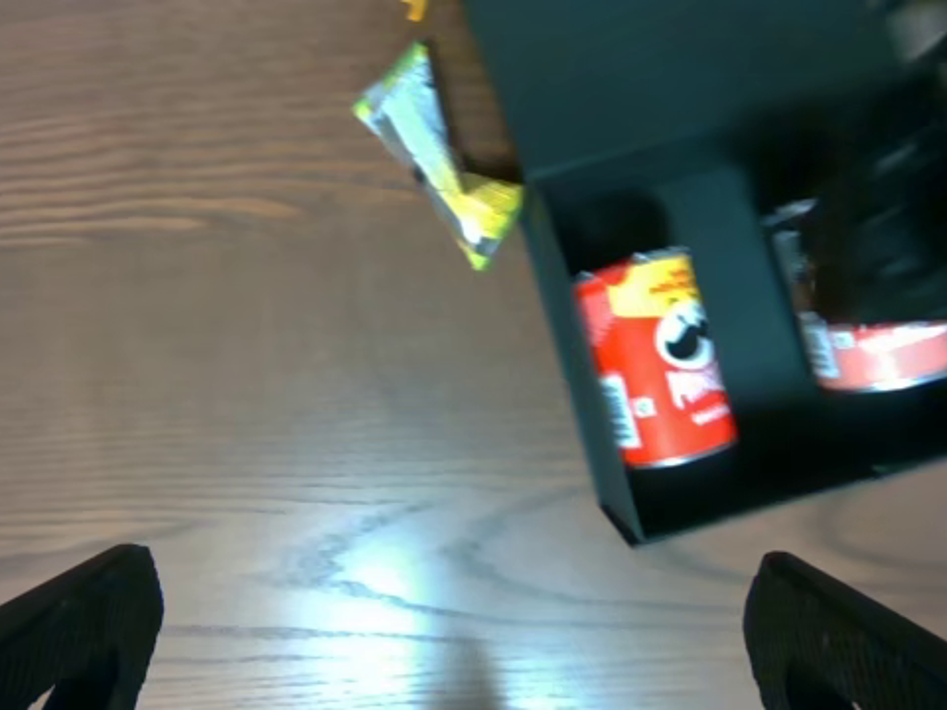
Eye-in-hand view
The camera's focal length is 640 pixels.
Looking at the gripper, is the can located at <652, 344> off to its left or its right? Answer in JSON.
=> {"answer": "right"}
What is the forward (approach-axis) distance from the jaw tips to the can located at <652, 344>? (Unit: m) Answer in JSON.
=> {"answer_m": 0.209}
